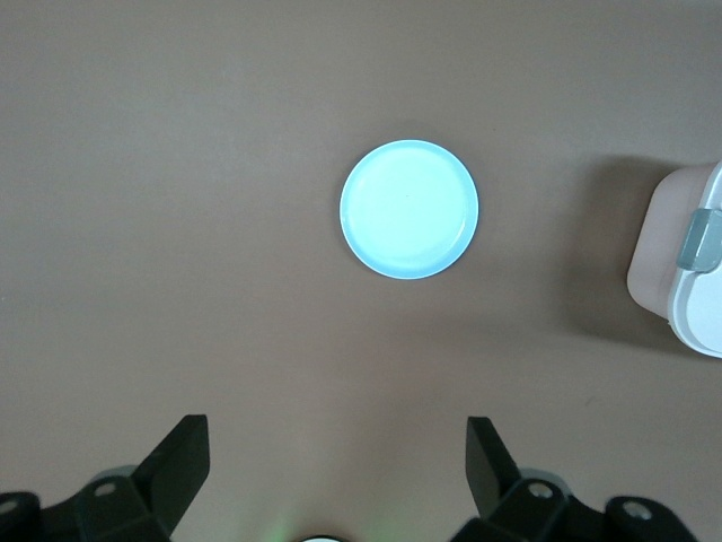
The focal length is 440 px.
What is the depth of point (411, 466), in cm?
67.5
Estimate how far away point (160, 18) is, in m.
0.569
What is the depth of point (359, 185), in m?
0.593
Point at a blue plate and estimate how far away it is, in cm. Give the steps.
Location: (410, 202)
Opposite edges: (360, 258), (458, 160)
Apparent span = √((458 - 360)² + (258 - 160)²) = 139 px
Actual span ≈ 18.5 cm
Depth = focal length · actual span / apparent span = 440 · 18.5 / 139 = 58.6 cm
